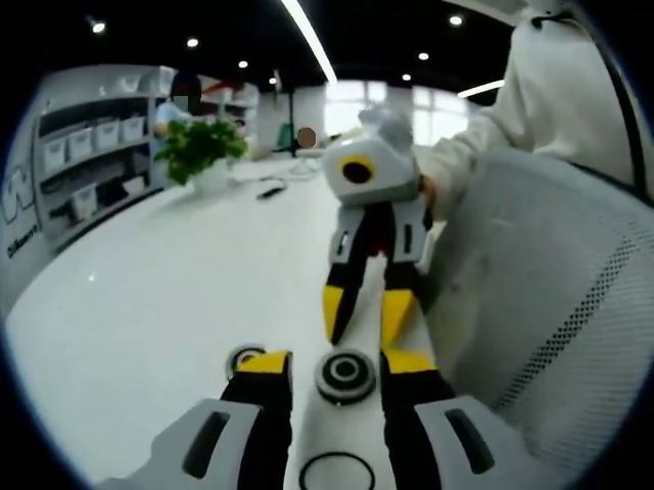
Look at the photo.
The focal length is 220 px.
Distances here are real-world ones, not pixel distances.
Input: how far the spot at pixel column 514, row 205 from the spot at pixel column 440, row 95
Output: That's roughly 546.0 centimetres.
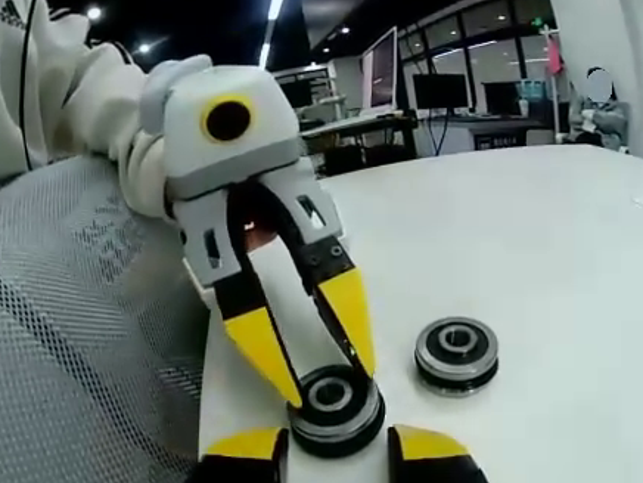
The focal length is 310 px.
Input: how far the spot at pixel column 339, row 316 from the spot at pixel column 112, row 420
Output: That's roughly 13.3 centimetres.
